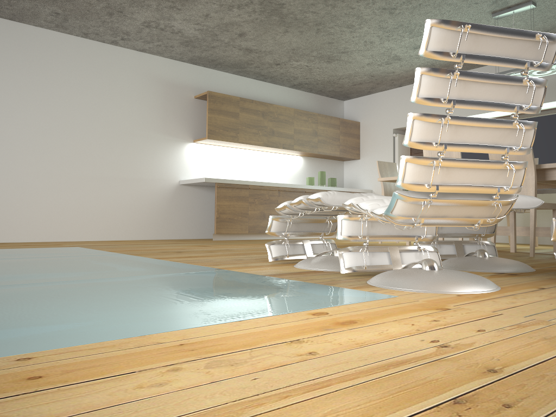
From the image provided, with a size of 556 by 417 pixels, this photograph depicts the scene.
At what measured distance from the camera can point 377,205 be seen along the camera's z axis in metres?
2.09

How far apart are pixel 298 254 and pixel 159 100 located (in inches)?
162

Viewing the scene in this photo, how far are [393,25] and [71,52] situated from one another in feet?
12.3

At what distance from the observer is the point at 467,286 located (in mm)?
1858

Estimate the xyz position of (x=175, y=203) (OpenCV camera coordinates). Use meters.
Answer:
(-1.39, 0.13, 6.52)

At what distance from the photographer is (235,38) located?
580 centimetres

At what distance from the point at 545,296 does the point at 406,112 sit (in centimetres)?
626

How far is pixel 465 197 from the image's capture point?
1.90m

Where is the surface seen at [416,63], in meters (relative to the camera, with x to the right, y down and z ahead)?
(1.91, -1.80, 6.65)

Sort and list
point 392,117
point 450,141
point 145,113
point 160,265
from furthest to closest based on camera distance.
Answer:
point 392,117, point 145,113, point 160,265, point 450,141

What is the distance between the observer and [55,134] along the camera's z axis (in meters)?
5.58

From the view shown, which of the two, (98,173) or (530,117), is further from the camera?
(530,117)

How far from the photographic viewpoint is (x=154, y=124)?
6.37m

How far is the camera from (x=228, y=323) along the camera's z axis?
1.26m

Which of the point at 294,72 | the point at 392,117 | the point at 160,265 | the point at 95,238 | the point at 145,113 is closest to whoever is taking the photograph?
the point at 160,265

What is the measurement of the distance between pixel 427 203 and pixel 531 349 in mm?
876

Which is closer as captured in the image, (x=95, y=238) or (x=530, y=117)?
(x=95, y=238)

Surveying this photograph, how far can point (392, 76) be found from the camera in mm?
7232

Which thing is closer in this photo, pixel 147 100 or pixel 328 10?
pixel 328 10

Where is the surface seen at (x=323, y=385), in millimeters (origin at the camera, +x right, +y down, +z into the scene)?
(75, 315, 791)

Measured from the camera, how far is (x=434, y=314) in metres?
1.42

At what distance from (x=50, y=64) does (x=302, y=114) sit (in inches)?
142

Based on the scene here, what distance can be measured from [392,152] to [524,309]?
21.5 feet
